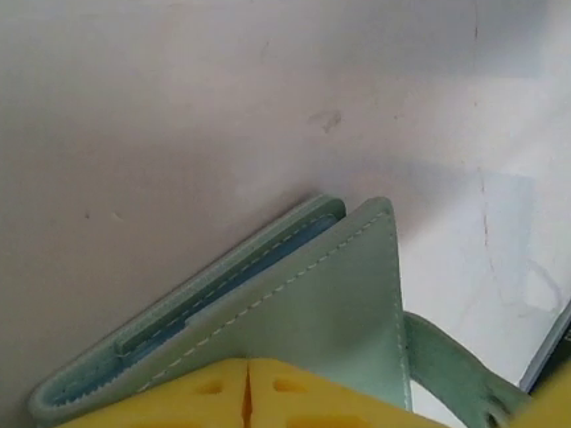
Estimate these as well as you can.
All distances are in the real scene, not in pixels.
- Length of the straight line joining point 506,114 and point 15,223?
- 18.1 cm
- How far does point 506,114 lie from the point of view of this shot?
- 19.9 cm
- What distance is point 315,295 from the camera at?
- 10.3 cm
